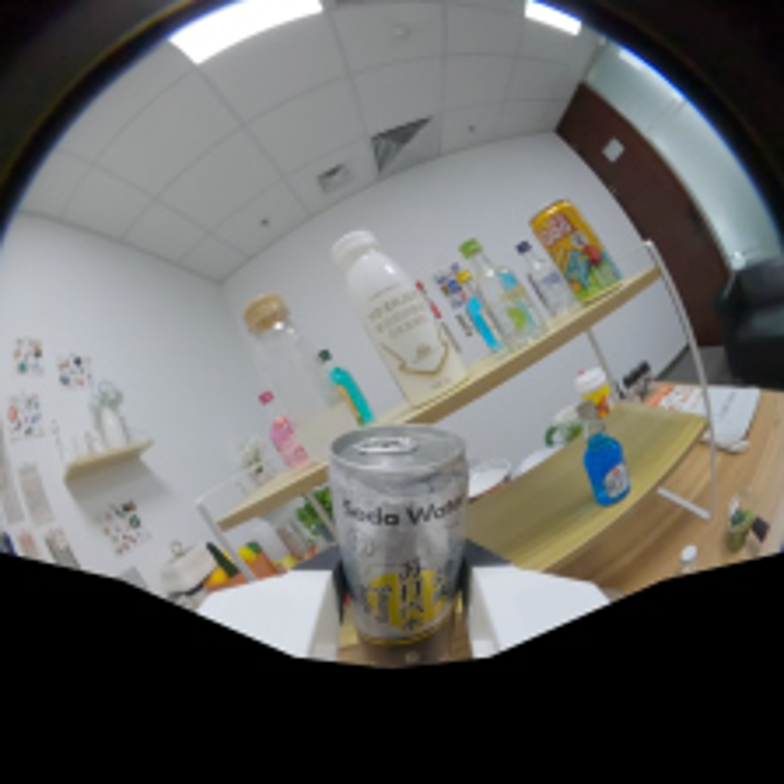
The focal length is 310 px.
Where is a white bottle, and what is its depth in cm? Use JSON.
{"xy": [397, 316], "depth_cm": 21.3}
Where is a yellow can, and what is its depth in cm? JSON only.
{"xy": [575, 250], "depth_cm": 20.3}
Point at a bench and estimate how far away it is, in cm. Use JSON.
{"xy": [579, 512], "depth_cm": 23.8}
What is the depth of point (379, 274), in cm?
21.5
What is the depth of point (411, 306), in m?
0.214
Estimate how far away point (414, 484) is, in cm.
8.3
